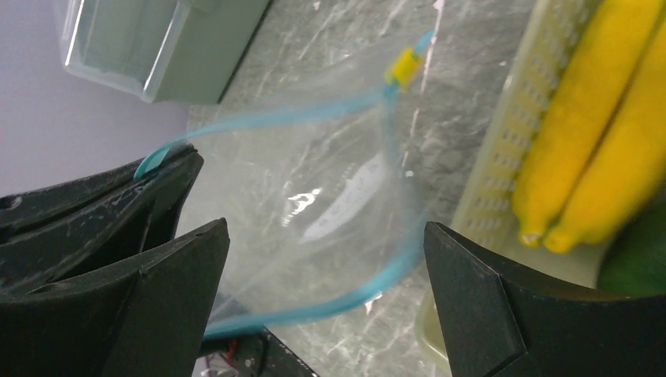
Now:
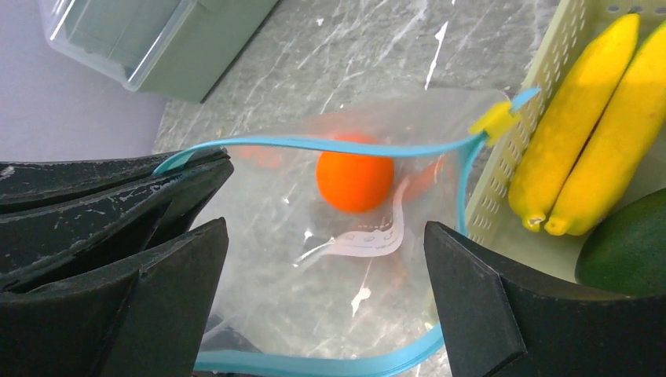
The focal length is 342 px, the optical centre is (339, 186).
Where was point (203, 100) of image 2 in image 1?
[219, 100]
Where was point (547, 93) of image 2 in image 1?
[558, 63]
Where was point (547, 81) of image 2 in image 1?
[553, 50]
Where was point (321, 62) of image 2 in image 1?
[321, 49]
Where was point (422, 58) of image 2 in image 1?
[422, 33]
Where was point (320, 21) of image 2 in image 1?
[316, 5]
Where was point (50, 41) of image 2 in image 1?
[66, 66]
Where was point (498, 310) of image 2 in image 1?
on the gripper
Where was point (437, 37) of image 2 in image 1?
[436, 6]
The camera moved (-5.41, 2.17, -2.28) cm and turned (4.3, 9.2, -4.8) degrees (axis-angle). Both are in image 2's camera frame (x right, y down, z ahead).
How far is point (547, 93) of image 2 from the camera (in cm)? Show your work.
Match in image 1: (558, 63)
Lens distortion: small
With the camera's turn undone = (558, 63) rotated by (-4.3, -9.2, 4.8) degrees = (491, 115)
Shift in x = 491 - 547 = -56 px
Pixels from centre = 491 - 339 = 152 px
Depth = (focal length * move right - pixels from centre * move ahead) / shift = (342 * (-5.41) - 152 * (-2.28)) / (-56) = (-1850.22 - (-346.56)) / (-56) = -1503.66 / (-56) = 26.9 cm
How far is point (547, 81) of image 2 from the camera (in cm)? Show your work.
Match in image 1: (553, 50)
Lens distortion: small
With the camera's turn undone = (553, 50) rotated by (-4.3, -9.2, 4.8) degrees = (487, 103)
Shift in x = 487 - 547 = -60 px
Pixels from centre = 487 - 339 = 148 px
Depth = (focal length * move right - pixels from centre * move ahead) / shift = (342 * (-5.41) - 148 * (-2.28)) / (-60) = (-1850.22 - (-337.44)) / (-60) = -1512.78 / (-60) = 25.2 cm
